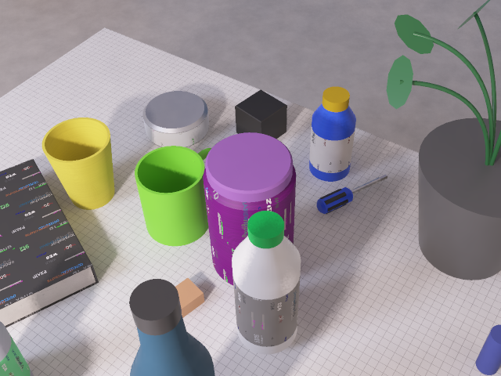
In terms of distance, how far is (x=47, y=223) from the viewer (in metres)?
0.684

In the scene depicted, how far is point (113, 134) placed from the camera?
0.831m

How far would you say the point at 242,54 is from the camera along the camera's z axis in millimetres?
2092

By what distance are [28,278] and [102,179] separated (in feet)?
0.458

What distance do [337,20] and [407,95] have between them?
1.776 meters

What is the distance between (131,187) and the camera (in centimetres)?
76.2

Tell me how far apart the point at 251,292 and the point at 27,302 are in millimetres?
248

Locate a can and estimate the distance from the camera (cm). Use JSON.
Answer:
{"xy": [176, 119], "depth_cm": 79.5}

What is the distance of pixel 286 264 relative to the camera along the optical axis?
1.715ft

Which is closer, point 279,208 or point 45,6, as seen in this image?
point 279,208

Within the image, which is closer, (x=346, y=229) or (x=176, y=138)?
(x=346, y=229)

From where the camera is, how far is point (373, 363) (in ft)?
1.949

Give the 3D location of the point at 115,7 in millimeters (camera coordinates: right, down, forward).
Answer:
(-504, -674, 2320)

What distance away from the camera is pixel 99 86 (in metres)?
0.904

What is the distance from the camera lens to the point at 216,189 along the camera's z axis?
1.847 ft

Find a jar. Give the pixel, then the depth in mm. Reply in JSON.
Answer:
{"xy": [245, 191], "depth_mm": 548}

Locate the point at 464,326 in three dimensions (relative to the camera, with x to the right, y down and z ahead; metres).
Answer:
(0.213, 0.138, 0.619)

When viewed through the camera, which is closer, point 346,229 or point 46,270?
point 46,270

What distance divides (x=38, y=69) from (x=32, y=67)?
25 millimetres
